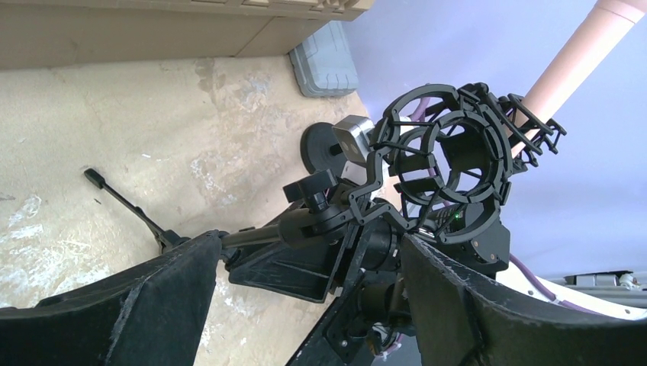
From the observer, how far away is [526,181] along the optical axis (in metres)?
0.613

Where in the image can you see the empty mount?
(450, 164)

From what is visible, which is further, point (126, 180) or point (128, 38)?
point (126, 180)

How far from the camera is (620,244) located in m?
0.587

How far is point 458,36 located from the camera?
550 millimetres

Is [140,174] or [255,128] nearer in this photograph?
[140,174]

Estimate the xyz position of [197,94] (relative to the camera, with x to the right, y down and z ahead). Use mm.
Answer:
(-175, -123, 436)

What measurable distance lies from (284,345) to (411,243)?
1.264ft

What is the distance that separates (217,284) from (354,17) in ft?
1.262

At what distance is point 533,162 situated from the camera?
14.71 inches

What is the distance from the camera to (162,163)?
388mm

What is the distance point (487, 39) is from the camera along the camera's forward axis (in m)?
0.530

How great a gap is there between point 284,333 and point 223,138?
281 mm

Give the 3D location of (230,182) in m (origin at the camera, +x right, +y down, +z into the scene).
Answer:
(-0.133, -0.004, 0.442)

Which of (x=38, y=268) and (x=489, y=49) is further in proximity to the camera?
(x=489, y=49)

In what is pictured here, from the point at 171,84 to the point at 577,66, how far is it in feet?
1.460

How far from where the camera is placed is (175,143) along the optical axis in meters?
0.403

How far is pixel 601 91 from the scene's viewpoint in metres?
0.484
